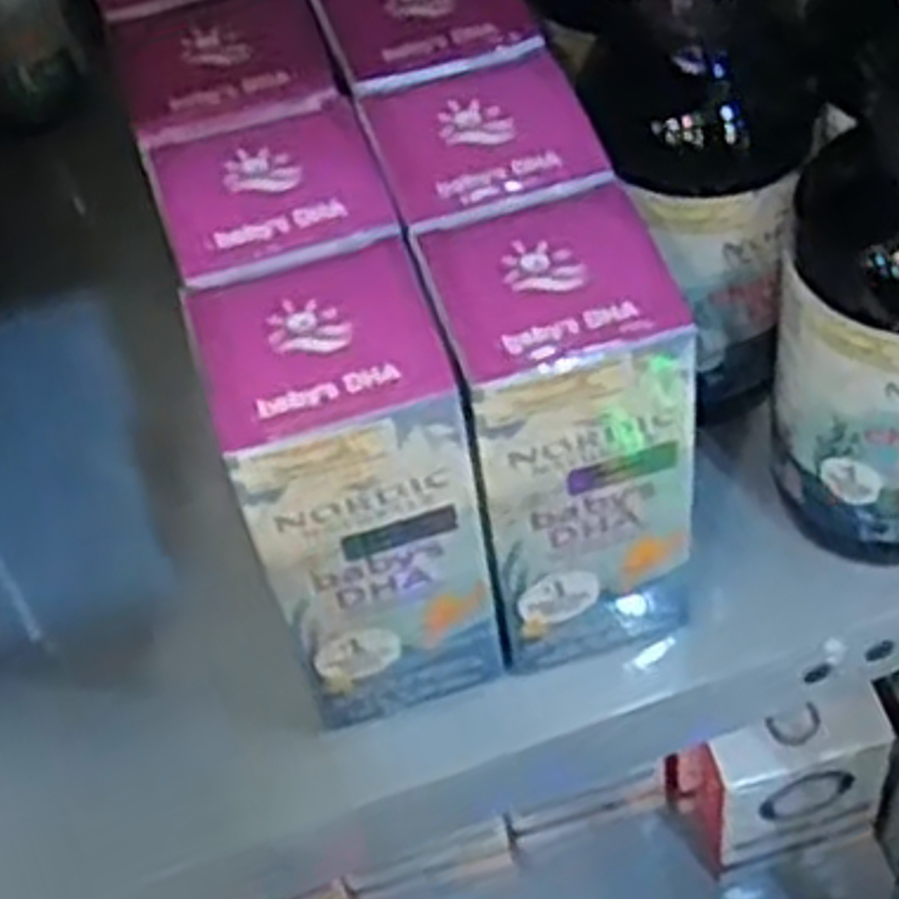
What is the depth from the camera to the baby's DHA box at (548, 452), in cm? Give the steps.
Opposite edges: (539, 203), (643, 643)
Actual size across the view ≈ 10.3 cm
Size in pixels = √((643 - 539)² + (643 - 203)²) = 452 px
Focal length ≈ 1570 px
Depth = focal length × actual size / size in pixels = 1570 × 10.3 / 452 = 35.8 cm
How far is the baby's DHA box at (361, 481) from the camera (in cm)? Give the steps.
Opposite edges: (299, 264), (414, 706)
Actual size across the view ≈ 10.2 cm
Size in pixels = √((414 - 299)² + (706 - 264)²) = 457 px
Depth = focal length × actual size / size in pixels = 1570 × 10.2 / 457 = 35.0 cm
